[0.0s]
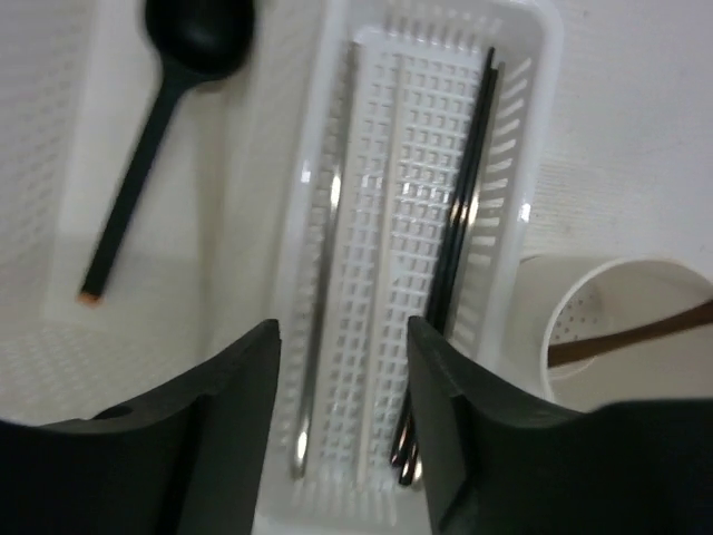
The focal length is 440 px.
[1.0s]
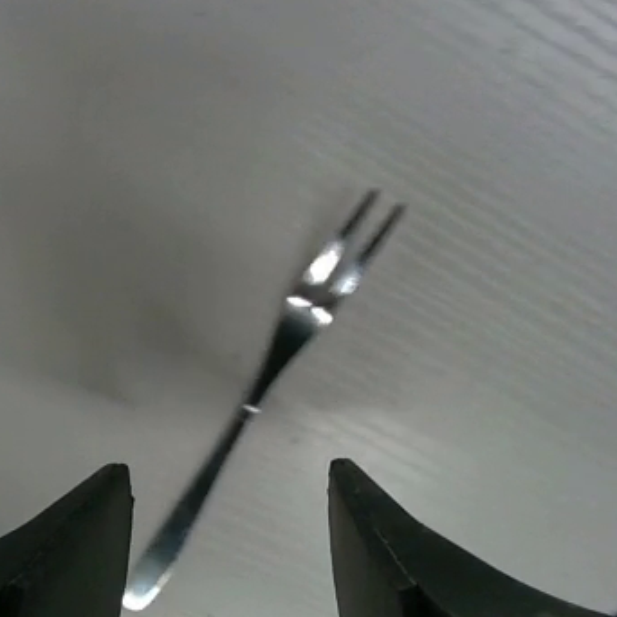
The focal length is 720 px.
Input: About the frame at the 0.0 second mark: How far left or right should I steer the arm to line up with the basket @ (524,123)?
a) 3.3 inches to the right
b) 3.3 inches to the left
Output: a)
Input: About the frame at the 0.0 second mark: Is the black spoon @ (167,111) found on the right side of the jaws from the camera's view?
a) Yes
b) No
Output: b)
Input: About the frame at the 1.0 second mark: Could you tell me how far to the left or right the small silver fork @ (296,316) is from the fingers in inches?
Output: 0.6 inches to the right.
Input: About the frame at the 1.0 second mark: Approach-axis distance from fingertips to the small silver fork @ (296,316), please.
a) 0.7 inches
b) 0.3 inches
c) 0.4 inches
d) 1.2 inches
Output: d)
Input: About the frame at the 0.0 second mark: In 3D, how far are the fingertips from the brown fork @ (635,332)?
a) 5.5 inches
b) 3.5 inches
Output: a)
